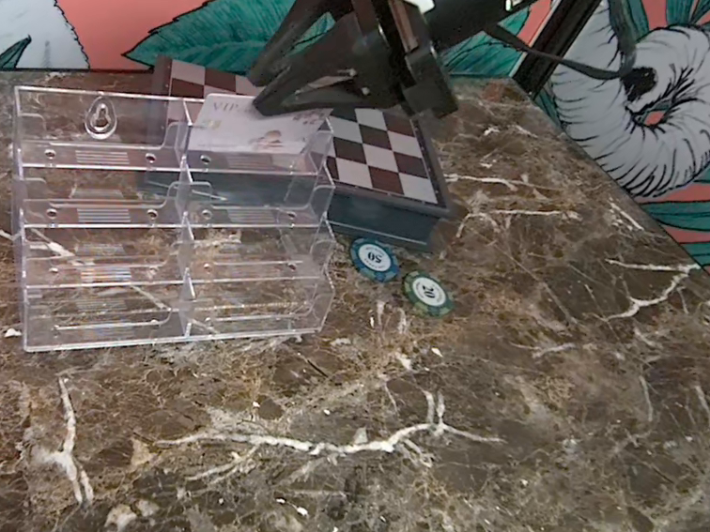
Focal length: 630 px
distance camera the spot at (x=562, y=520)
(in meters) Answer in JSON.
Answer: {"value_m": 0.423}
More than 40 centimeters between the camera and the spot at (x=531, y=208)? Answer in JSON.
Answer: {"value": true}
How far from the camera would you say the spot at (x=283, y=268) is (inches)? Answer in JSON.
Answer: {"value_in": 16.9}
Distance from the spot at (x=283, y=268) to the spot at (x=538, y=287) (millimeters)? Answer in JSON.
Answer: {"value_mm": 247}
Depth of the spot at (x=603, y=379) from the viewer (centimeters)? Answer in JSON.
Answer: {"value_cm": 53.1}
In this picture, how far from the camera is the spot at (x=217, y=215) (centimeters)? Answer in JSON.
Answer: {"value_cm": 39.7}
